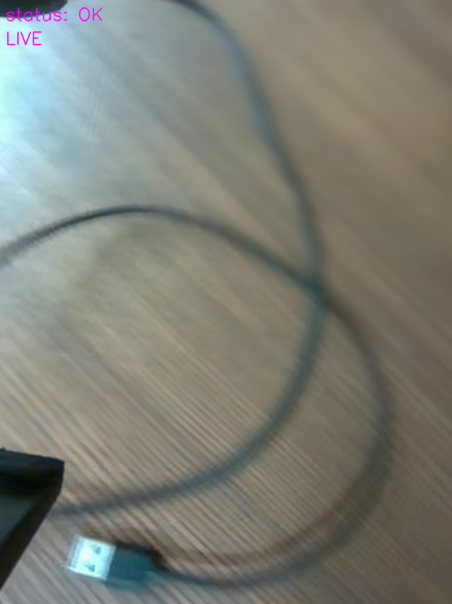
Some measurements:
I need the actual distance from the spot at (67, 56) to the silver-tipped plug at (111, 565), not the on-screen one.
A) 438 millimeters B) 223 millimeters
B
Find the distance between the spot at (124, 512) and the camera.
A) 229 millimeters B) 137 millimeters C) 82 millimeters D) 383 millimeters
A
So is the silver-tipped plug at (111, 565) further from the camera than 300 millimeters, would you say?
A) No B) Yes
A
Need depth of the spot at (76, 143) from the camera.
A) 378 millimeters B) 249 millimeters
B
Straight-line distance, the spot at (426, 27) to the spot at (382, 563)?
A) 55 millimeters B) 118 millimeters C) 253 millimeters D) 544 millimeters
C
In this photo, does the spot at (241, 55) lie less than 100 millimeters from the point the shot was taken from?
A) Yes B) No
B
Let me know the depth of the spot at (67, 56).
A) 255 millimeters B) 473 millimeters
A
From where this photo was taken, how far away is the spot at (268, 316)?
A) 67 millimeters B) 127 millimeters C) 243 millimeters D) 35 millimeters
C
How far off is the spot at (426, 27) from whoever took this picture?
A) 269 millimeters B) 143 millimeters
A
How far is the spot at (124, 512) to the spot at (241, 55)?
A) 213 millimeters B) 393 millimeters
A
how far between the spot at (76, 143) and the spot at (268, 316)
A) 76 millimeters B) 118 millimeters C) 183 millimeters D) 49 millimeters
B
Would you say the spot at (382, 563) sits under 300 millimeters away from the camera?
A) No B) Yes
B
